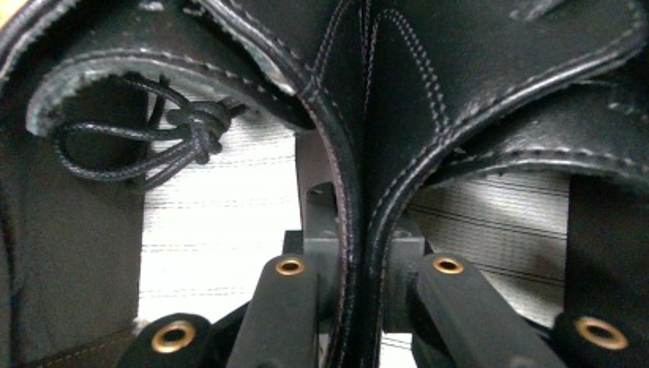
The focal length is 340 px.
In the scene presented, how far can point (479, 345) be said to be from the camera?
0.054 m

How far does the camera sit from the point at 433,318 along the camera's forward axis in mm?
65

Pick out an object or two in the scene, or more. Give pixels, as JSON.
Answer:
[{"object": "knotted black lace", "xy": [157, 139]}]

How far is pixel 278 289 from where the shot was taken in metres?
0.067

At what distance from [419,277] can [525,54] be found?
0.047 meters

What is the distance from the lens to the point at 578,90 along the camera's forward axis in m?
0.061

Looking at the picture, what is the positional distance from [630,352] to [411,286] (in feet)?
0.121

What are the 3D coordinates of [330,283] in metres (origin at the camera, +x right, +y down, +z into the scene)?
(0.001, 0.023, 0.080)

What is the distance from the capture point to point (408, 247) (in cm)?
7.8

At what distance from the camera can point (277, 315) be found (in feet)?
0.199

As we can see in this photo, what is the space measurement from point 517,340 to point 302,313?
3.5 centimetres

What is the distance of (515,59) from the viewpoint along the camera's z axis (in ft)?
0.204

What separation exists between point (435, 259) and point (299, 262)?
0.099 feet

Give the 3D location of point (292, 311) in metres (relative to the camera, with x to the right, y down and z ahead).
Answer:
(-0.006, 0.023, 0.061)

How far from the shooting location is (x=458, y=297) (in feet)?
0.212
